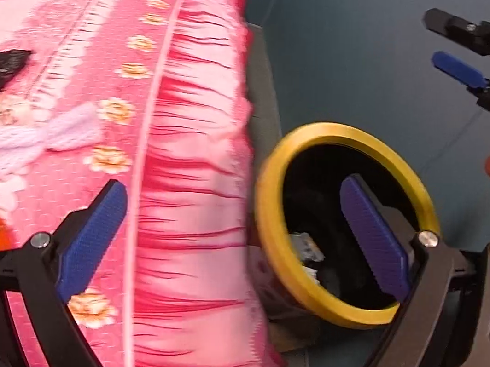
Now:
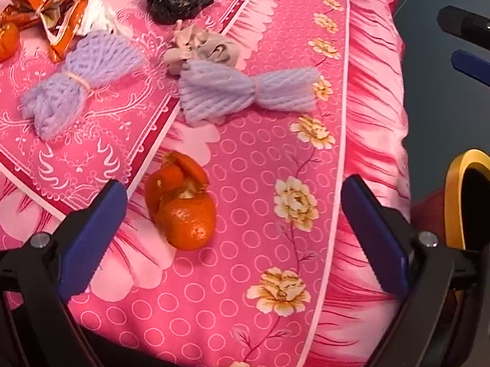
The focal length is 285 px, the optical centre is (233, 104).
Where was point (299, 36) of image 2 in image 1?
[107, 67]
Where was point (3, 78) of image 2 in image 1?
out of view
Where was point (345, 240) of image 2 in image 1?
[147, 255]
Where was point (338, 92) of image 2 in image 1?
[142, 112]
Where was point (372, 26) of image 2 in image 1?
[201, 28]
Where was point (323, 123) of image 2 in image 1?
[121, 148]
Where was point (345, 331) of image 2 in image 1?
[171, 341]
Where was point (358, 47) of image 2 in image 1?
[179, 56]
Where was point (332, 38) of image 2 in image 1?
[146, 57]
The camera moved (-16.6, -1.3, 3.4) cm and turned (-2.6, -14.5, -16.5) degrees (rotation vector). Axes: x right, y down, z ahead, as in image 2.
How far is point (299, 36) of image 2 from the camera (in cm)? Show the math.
Match in image 1: (107, 67)
Lens distortion: too large to triangulate
Depth ≈ 41.9 cm
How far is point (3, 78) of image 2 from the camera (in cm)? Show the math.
Match in image 1: out of view, so can't triangulate
Depth ≈ 21.4 cm
